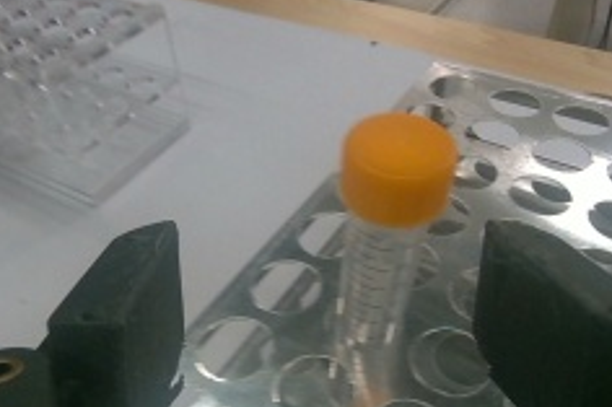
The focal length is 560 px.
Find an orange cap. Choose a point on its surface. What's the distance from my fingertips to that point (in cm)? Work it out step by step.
Where the fingertips would meet: at (334, 312), depth ≈ 11.2 cm
Orange cap: at (398, 146), depth ≈ 10.1 cm
Ahead = object depth − fingertip depth = 10.1 − 11.2 = -1.1 cm
Right of the fingertips ≈ 1.1 cm
Down from the fingertips ≈ -3.1 cm
Straight-line distance = √(ahead² + right² + down²) = √((-1.1)² + 1.1² + (-3.1)²) = 3.5 cm
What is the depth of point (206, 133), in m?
0.331
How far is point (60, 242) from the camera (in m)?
0.276
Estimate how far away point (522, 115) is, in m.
0.203
